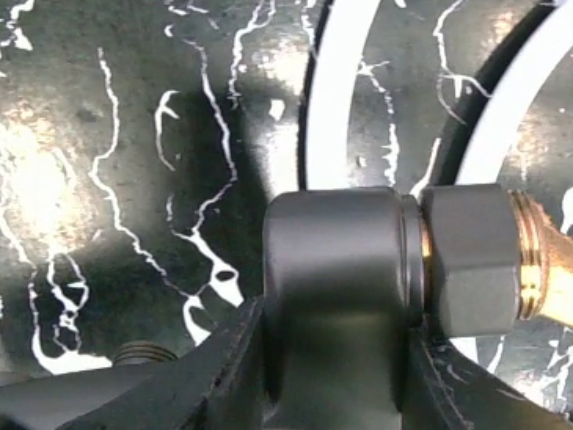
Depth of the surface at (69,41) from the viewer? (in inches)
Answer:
Close to 8 in.
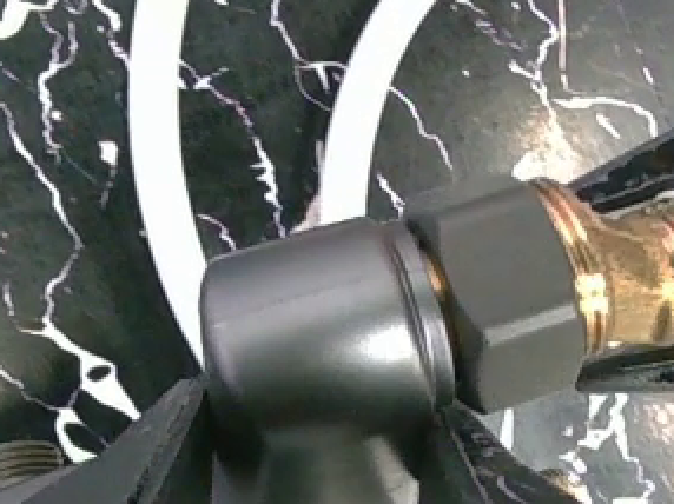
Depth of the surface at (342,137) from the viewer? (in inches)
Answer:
Close to 11 in.
